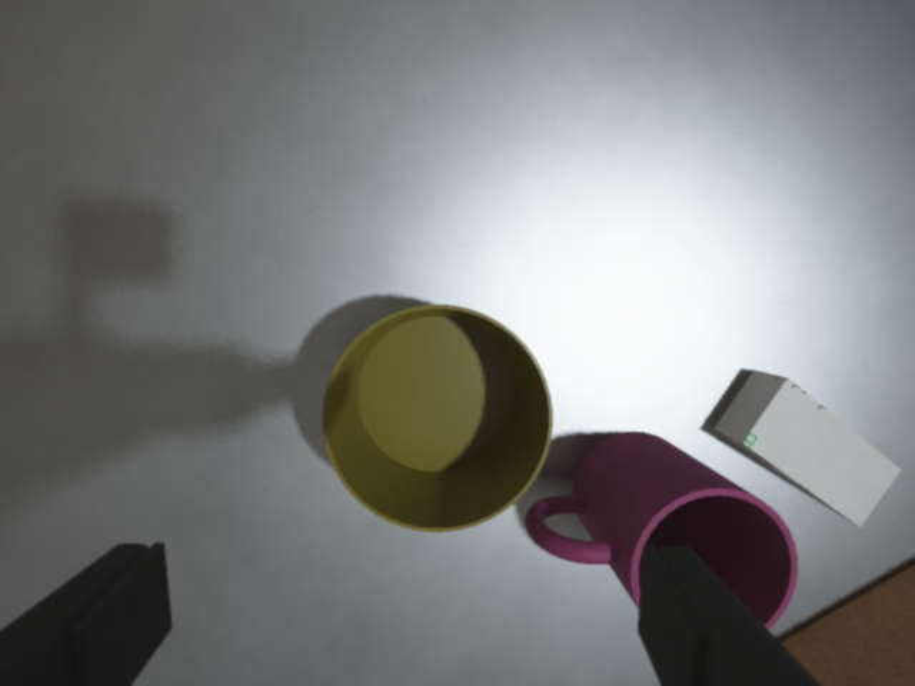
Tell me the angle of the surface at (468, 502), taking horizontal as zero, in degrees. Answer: 86
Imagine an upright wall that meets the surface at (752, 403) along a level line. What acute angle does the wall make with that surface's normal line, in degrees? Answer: 90
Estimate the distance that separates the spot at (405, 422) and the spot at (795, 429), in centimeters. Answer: 22
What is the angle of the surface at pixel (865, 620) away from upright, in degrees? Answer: 0
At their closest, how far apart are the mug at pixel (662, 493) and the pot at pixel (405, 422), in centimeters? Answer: 2
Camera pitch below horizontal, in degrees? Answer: 85
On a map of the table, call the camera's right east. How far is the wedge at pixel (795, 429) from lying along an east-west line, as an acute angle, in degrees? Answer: 33
